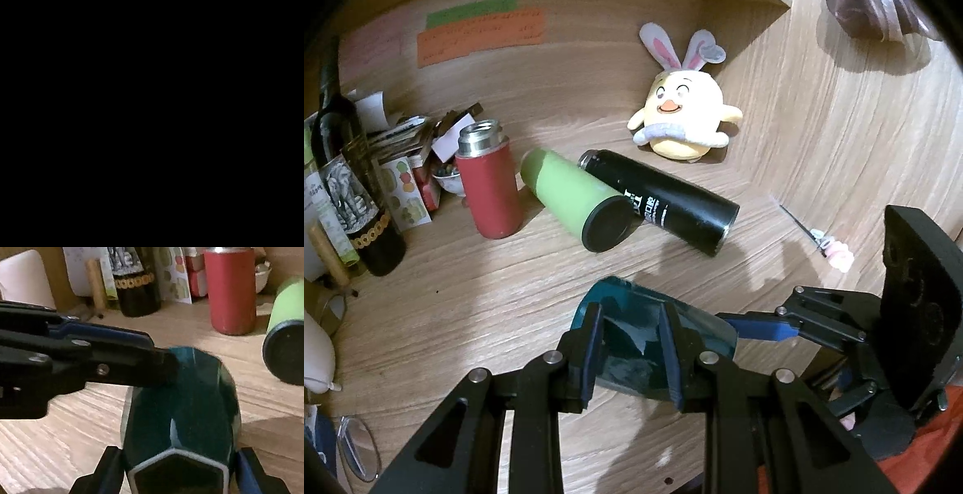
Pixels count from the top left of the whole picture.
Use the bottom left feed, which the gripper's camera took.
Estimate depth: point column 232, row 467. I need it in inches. I'd estimate 4.4 in.
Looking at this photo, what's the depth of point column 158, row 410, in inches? Roughly 4.7 in.
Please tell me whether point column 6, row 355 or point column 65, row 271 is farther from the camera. Point column 65, row 271 is more distant.
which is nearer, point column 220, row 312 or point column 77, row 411 point column 77, row 411
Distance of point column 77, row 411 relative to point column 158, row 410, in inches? It's about 6.3 in.
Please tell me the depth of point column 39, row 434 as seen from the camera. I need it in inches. Roughly 9.3 in.
